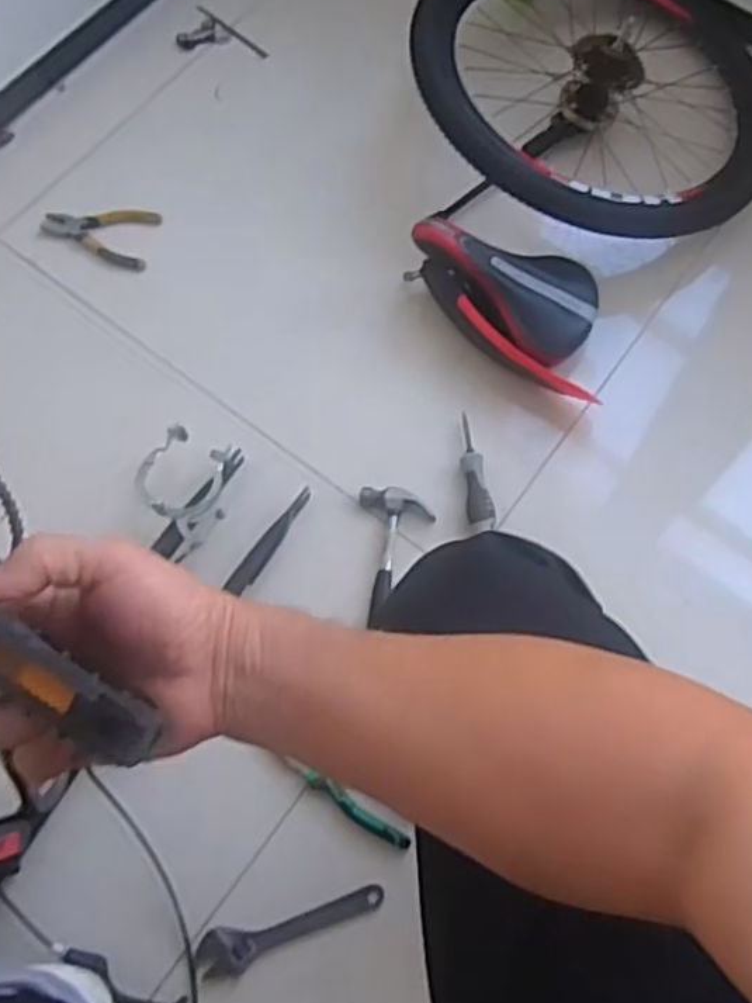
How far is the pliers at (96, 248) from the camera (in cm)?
117.5
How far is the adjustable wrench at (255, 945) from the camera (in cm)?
90.3
